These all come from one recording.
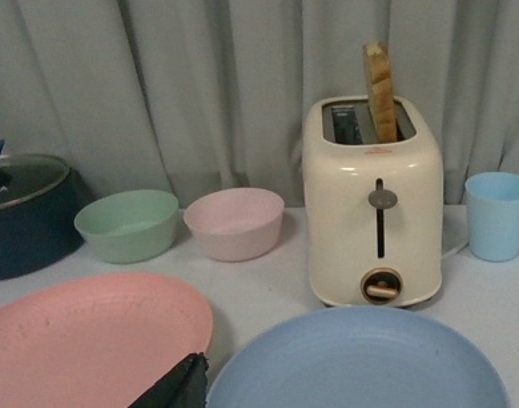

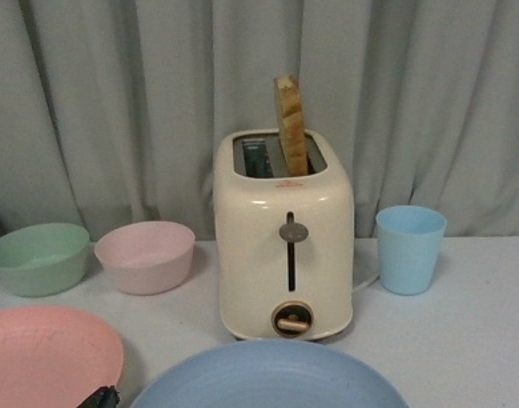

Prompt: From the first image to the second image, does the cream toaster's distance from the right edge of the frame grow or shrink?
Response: grow

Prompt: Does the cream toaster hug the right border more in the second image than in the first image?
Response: no

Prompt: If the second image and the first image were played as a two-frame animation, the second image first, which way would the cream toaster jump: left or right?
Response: right

